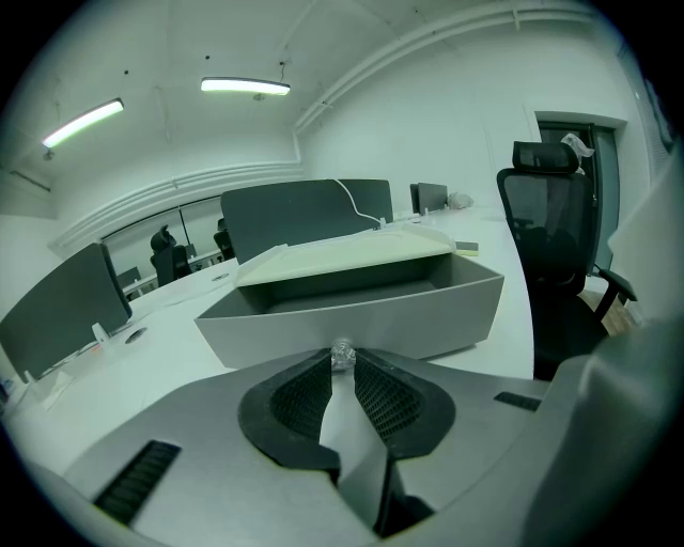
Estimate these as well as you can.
| the spot at [486, 235] depth value | 40 cm |
| the spot at [472, 151] depth value | 127 cm |
| the spot at [457, 140] depth value | 133 cm |
| the spot at [320, 313] depth value | 9 cm |
| the spot at [285, 212] depth value | 50 cm |
| the spot at [355, 155] depth value | 237 cm |
| the spot at [321, 190] distance from lens | 56 cm |
| estimated 3D distance, the spot at [355, 155] to the spot at [457, 140] | 160 cm |
